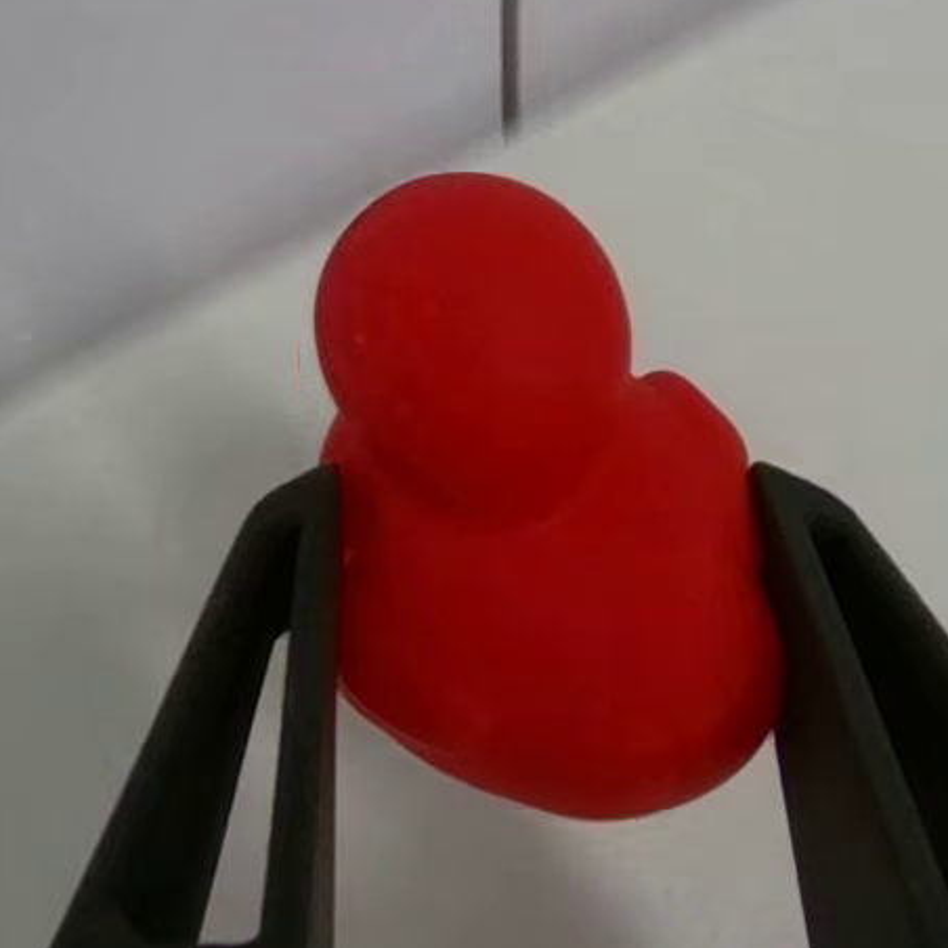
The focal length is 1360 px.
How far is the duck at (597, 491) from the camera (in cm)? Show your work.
Physical span ≈ 3.7 cm
Endpoints: (343, 513), (752, 478)
Span in the image = √((752 - 343)² + (513 - 478)²) = 410 px
Depth = focal length · physical span / span in the image = 1360 · 3.7 / 410 = 12.3 cm
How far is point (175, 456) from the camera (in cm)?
22.4
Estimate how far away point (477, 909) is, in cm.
18.2
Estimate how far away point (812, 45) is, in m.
0.27
